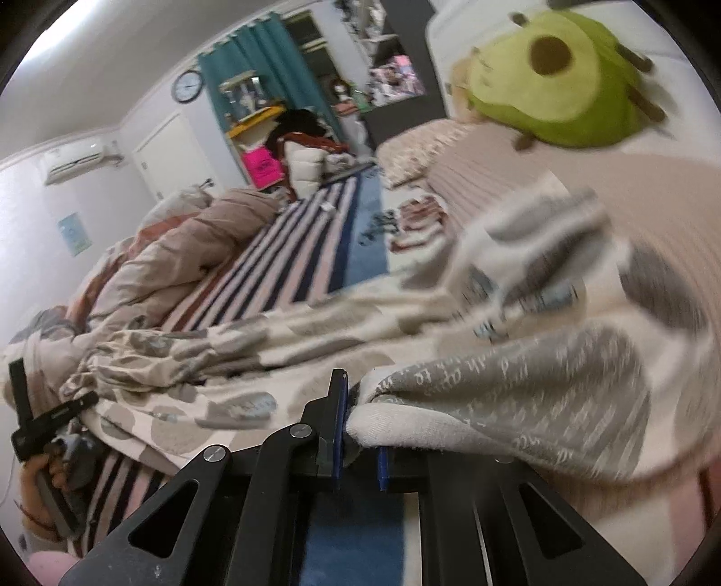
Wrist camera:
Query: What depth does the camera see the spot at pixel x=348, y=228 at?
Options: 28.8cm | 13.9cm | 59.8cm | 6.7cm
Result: 59.8cm
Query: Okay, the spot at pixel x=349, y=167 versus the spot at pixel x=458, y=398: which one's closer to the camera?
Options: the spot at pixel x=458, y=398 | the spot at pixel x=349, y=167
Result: the spot at pixel x=458, y=398
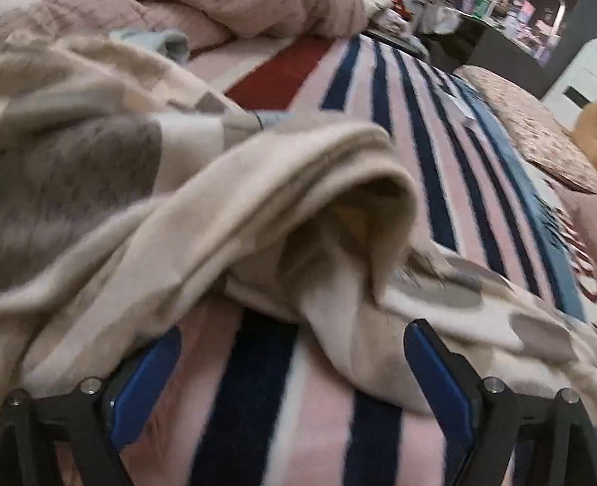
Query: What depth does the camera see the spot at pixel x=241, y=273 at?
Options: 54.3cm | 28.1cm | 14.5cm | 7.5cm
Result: 14.5cm
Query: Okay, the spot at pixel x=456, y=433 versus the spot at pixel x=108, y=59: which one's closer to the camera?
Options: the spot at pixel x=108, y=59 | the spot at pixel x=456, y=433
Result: the spot at pixel x=456, y=433
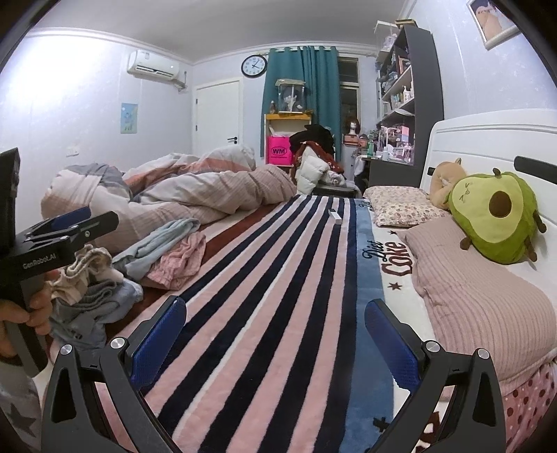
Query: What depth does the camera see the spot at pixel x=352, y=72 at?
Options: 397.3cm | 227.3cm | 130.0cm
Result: 227.3cm
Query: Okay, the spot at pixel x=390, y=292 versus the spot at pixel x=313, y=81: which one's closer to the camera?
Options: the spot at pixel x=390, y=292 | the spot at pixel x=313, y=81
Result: the spot at pixel x=390, y=292
